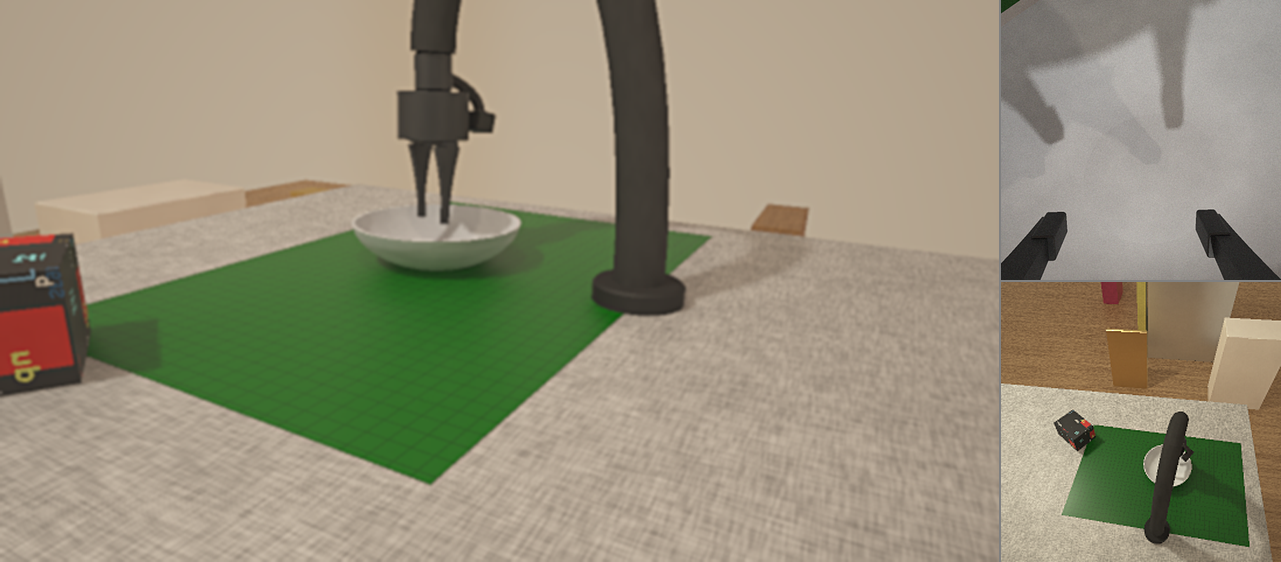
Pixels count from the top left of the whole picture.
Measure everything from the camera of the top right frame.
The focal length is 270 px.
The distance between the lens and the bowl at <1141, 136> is 141 millimetres.
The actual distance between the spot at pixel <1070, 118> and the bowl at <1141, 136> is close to 37 millimetres.
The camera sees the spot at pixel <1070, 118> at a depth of 132 millimetres.
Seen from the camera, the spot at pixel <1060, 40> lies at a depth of 104 millimetres.
